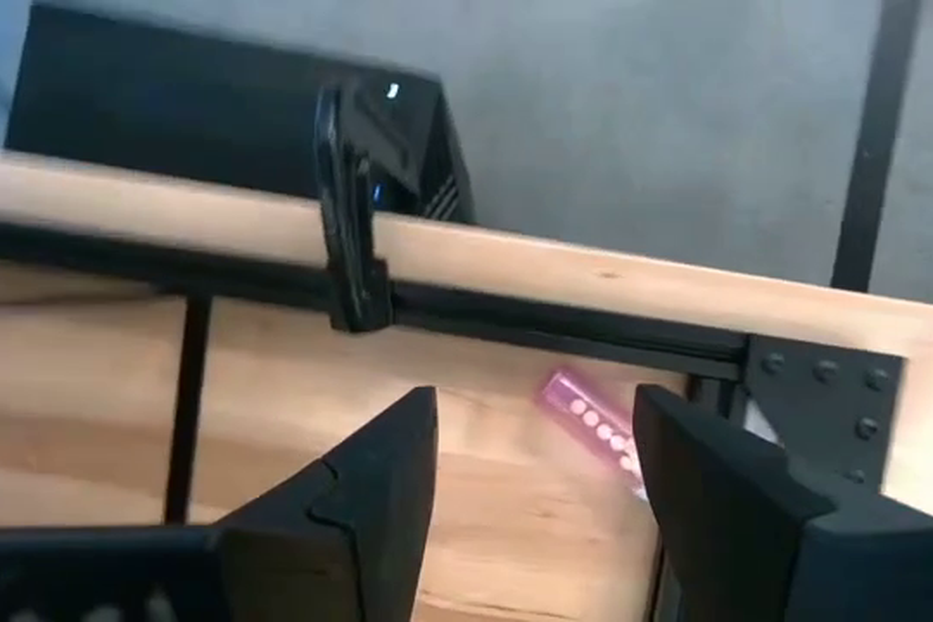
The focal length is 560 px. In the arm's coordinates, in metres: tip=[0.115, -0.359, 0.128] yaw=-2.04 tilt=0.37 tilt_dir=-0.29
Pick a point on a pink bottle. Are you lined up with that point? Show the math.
Pink bottle: pixel (593, 425)
Going straight down, the gripper lands at: (535, 353)
Offset right in the picture ≈ 0.025 m
Offset up in the picture ≈ -0.032 m
Picture right, in the arm's axes = (cos(yaw), sin(yaw)) = (cos(-2.04), sin(-2.04)) = (-0.452, -0.892)
Picture up, in the arm's axes = (-sin(yaw), cos(yaw)) = (0.892, -0.452)
Move = offset right × picture right + offset up × picture up = 0.025 × (-0.452, -0.892) + (-0.032) × (0.892, -0.452) = (-0.040, -0.008) m
Target = tip + move = (0.115, -0.359) + (-0.040, -0.008) = (0.075, -0.367) m
Distance to move = √((-0.040)² + (-0.008)²) = 0.041 m
Lined up (within 0.02 m)? 0.041 ≥ 0.02, so no
